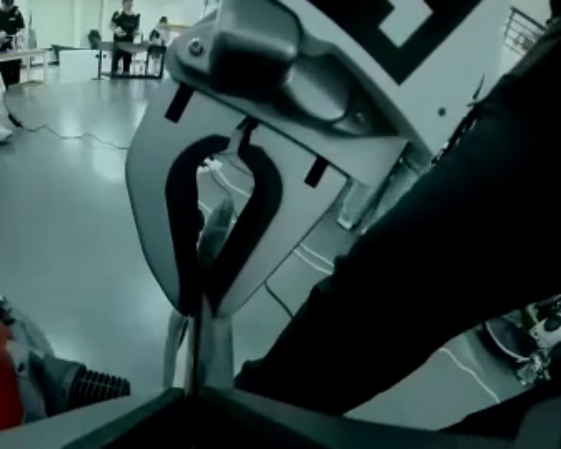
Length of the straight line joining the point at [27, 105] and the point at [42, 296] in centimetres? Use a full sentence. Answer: The direct distance between the point at [27, 105] and the point at [42, 296] works out to 256.2 centimeters.
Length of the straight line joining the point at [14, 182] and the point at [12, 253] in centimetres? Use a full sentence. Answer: The direct distance between the point at [14, 182] and the point at [12, 253] works out to 55.4 centimeters.
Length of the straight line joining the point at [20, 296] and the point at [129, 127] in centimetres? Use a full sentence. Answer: The direct distance between the point at [20, 296] and the point at [129, 127] works out to 163.3 centimeters.
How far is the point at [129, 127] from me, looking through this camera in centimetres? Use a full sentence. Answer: The distance between the lens and the point at [129, 127] is 168.4 centimeters.
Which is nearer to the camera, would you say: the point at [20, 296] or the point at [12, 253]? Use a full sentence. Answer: Checking the point at [20, 296] against the point at [12, 253], the one with less depth is the point at [20, 296].
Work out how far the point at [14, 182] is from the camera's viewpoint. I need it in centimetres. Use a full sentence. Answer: The estimated depth of the point at [14, 182] from the camera is 78.0 centimeters.
